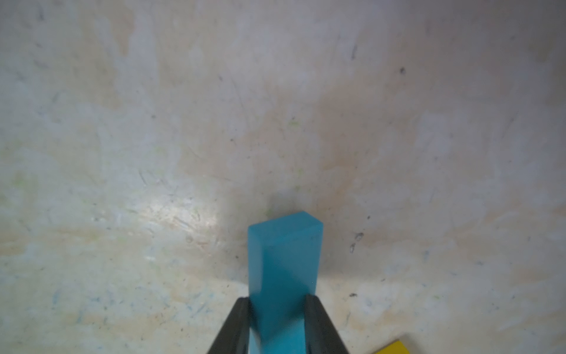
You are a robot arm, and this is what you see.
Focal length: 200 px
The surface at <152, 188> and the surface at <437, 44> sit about 0.124 meters from each other.
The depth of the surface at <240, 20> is 0.068 meters.
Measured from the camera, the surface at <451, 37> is 0.072 meters away.
